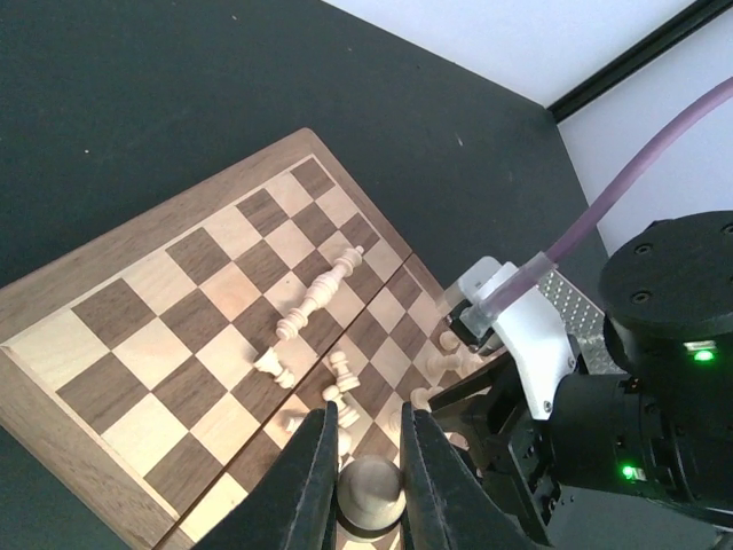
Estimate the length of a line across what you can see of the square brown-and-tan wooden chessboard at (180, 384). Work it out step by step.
Actual span ≈ 29.4 cm
Edges: (40, 460), (416, 258)
Span in pixels = √((416 − 40)² + (460 − 258)²) = 427 px
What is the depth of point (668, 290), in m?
0.145
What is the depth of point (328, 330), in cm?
32.1
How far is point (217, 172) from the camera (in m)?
0.343
